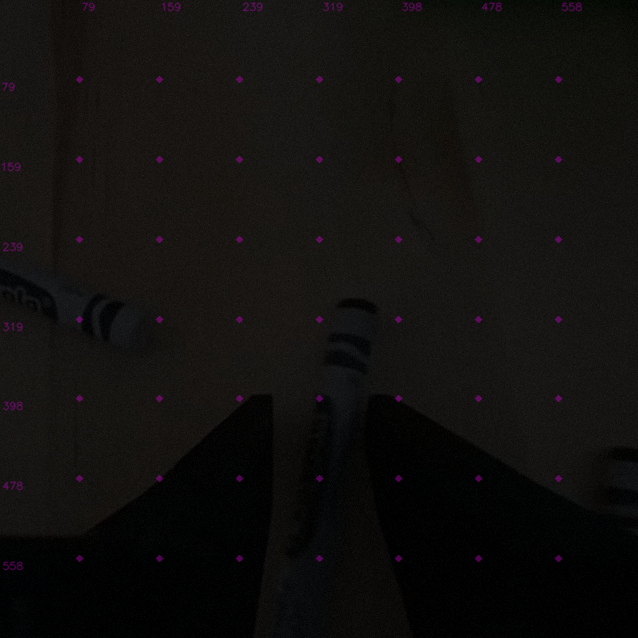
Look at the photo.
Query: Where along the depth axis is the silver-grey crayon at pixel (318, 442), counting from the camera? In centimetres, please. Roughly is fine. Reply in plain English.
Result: The depth of the silver-grey crayon at pixel (318, 442) is 10cm.
